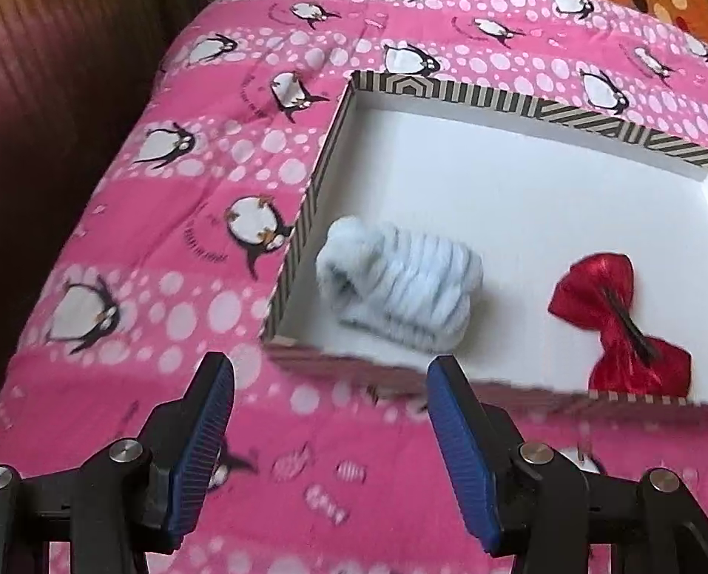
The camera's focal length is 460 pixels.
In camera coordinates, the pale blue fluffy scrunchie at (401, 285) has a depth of 0.214 metres.
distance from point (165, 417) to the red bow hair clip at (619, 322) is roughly 0.231 metres
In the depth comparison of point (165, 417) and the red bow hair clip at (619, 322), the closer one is point (165, 417).
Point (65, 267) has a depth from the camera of 0.250 metres.
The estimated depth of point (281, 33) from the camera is 0.381 metres.
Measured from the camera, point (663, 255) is 0.270 metres away.
